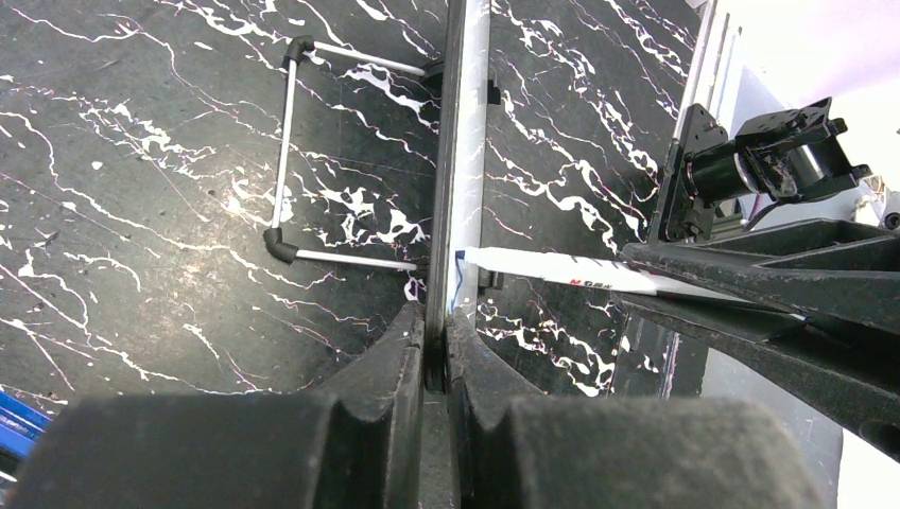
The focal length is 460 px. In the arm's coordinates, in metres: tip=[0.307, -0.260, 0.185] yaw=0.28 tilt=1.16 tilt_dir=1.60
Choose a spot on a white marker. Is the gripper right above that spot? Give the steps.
White marker: at (567, 269)
Going straight down, the gripper lands at: (308, 336)
Error right in the picture: about 0.041 m
Error up in the picture: about 0.014 m
Picture right, in the arm's axes = (cos(yaw), sin(yaw)) = (cos(0.28), sin(0.28)) = (0.961, 0.276)
Picture up, in the arm's axes = (-sin(yaw), cos(yaw)) = (-0.276, 0.961)
Move = error right * picture right + error up * picture up = 0.041 * (0.961, 0.276) + 0.014 * (-0.276, 0.961) = (0.036, 0.025) m
New position = tip + move = (0.307, -0.260) + (0.036, 0.025) = (0.343, -0.235) m
Distance to move = sqrt(0.036^2 + 0.025^2) = 0.044 m
Lined up (within 0.02 m)? 0.044 >= 0.02, so no
